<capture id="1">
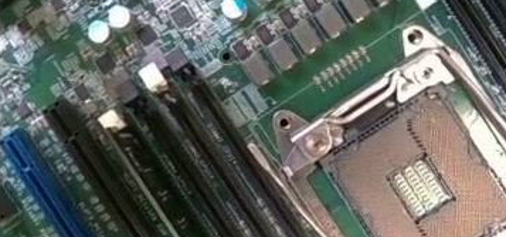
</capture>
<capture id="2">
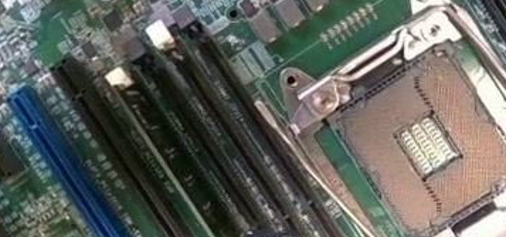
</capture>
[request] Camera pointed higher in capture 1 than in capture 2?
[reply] yes
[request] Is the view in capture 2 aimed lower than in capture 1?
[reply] yes
